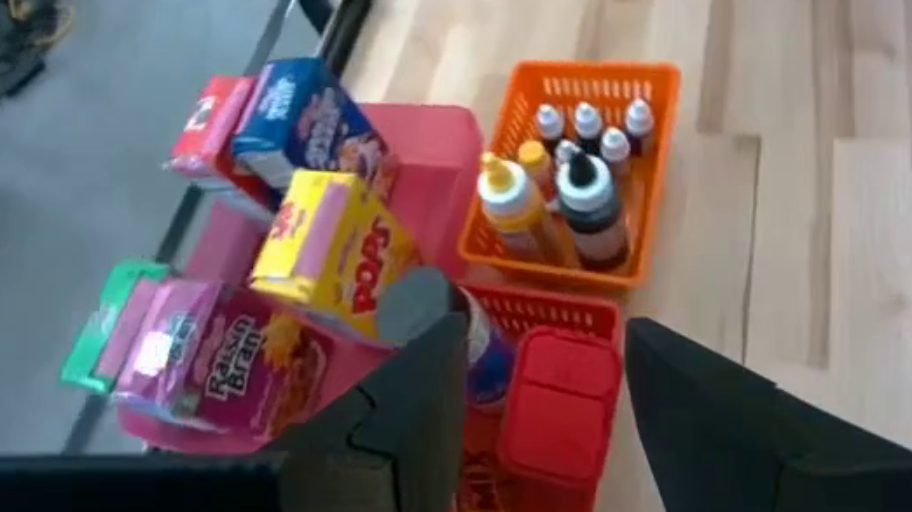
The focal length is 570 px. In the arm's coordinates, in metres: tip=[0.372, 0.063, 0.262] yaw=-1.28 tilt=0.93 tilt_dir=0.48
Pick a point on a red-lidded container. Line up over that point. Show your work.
Red-lidded container: pixel (554, 435)
Going straight down, the gripper lands at: (626, 502)
Gap right in the image ≈ -0.024 m
Gap up in the image ≈ 0.018 m
Image right, in the arm's axes = (cos(yaw), sin(yaw)) = (cos(-1.28), sin(-1.28)) = (0.287, -0.958)
Image up, in the arm's axes = (-sin(yaw), cos(yaw)) = (0.958, 0.287)
Move = gap right × image right + gap up × image up = -0.024 × (0.287, -0.958) + 0.018 × (0.958, 0.287) = (0.010, 0.028) m
Target = tip + move = (0.372, 0.063) + (0.010, 0.028) = (0.382, 0.091) m
Distance to move = √(0.010² + 0.028²) = 0.030 m
Lined up to begin with (within 0.02 m)? 0.030 ≥ 0.02, so no
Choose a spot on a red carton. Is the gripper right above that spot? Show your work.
Red carton: pixel (201, 161)
Going straight down, the gripper lands at: (626, 502)
Gap right in the image ≈ -0.225 m
Gap up in the image ≈ 0.181 m
Image right, in the arm's axes = (cos(yaw), sin(yaw)) = (cos(-1.28), sin(-1.28)) = (0.287, -0.958)
Image up, in the arm's axes = (-sin(yaw), cos(yaw)) = (0.958, 0.287)
Move = gap right × image right + gap up × image up = -0.225 × (0.287, -0.958) + 0.181 × (0.958, 0.287) = (0.109, 0.267) m
Target = tip + move = (0.372, 0.063) + (0.109, 0.267) = (0.481, 0.330) m
Distance to move = √(0.109² + 0.267²) = 0.288 m
Lined up (within 0.02 m)? 0.288 ≥ 0.02, so no
